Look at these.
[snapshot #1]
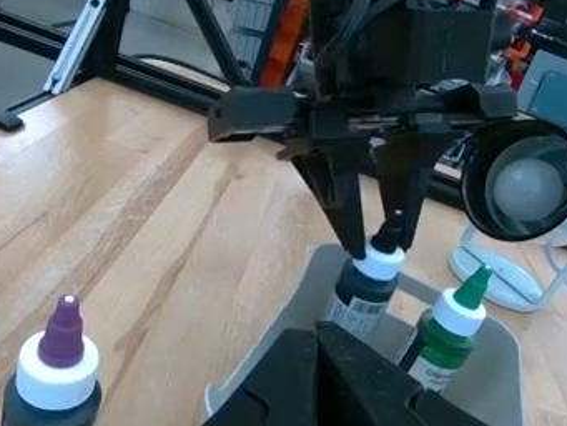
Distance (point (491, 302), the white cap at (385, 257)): 11.2 in
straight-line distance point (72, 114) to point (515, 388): 20.4 in
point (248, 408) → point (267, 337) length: 9.3 in
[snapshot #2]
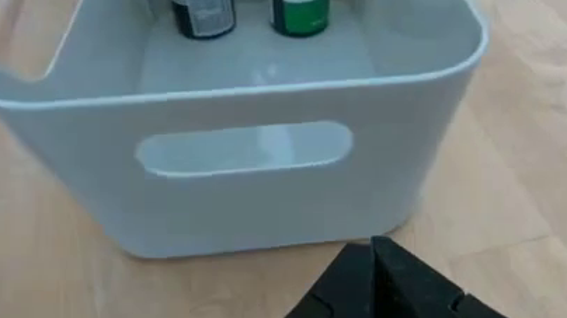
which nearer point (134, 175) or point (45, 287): Point (134, 175)
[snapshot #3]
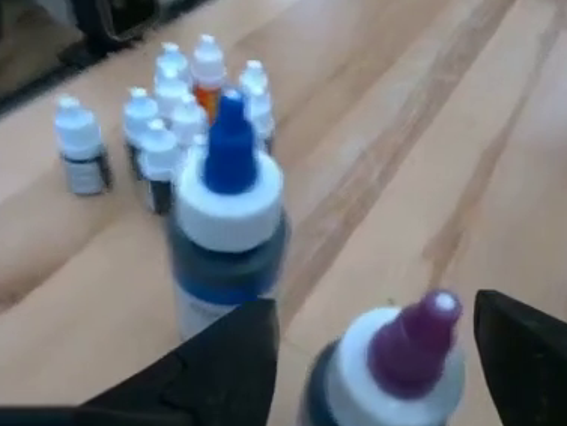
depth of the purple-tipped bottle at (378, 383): 3.7 in
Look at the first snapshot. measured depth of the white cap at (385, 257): 12.3 in
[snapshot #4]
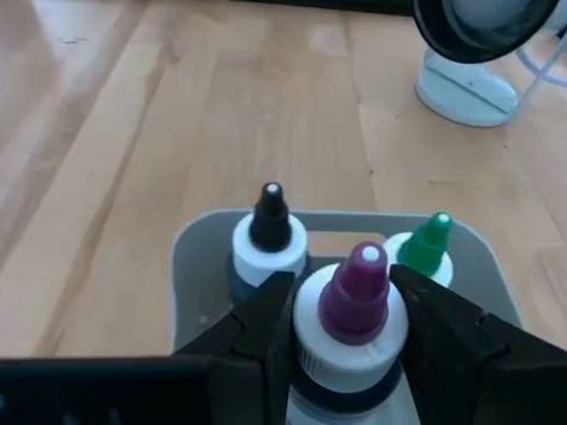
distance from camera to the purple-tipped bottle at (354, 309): 2.9 in
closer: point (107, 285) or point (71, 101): Point (107, 285)
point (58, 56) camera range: 15.1 in
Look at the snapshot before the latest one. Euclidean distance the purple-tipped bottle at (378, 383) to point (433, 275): 5.6 in
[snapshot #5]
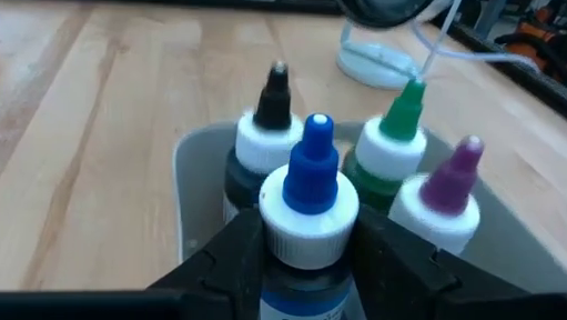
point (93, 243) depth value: 8.0 in
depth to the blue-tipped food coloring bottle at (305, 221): 3.6 in
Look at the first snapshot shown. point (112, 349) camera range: 12.6 in
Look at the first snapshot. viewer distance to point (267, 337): 11.8 in
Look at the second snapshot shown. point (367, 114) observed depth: 4.7 in
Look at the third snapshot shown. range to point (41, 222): 8.9 in
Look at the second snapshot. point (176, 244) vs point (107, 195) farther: Point (176, 244)
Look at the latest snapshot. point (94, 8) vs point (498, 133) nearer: Point (498, 133)
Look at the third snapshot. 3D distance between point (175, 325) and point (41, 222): 3.2 in
